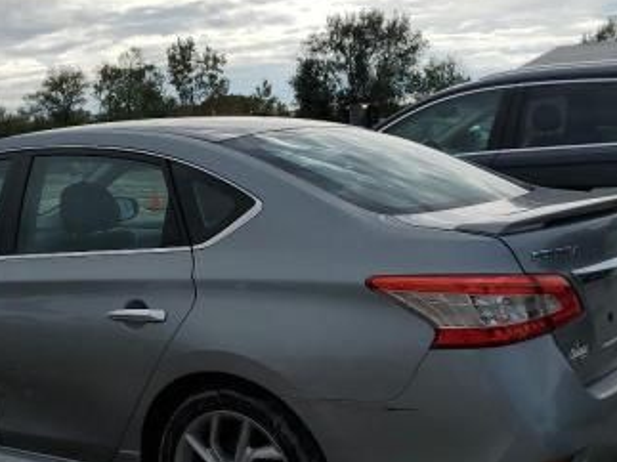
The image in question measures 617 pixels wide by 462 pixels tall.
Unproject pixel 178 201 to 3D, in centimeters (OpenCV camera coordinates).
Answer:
(-46, -11, 354)

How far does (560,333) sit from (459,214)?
0.57m

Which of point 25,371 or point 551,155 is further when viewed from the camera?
point 551,155

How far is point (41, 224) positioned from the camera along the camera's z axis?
3.88m

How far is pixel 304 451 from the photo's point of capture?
313 centimetres

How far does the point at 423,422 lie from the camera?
2943mm

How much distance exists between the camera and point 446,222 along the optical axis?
127 inches

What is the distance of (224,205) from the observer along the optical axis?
3440mm

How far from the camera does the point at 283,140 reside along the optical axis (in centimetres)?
385

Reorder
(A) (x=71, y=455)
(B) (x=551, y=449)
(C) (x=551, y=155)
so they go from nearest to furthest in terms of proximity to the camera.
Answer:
(B) (x=551, y=449), (A) (x=71, y=455), (C) (x=551, y=155)

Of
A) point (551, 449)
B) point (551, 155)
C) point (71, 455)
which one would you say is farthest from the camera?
point (551, 155)

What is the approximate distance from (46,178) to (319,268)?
4.53 ft

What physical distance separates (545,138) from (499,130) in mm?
308

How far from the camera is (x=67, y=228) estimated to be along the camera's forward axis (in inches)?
150

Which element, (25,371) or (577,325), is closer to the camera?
(577,325)

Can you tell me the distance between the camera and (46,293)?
12.1 ft

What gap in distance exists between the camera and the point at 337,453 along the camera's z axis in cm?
307

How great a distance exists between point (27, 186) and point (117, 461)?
3.86 feet

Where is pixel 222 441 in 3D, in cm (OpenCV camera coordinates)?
(-29, 72, 338)

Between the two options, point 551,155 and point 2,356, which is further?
point 551,155

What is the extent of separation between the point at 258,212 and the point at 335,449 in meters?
0.82

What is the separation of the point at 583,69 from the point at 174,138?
3867mm

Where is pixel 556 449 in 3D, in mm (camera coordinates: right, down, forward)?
(705, 626, 2922)
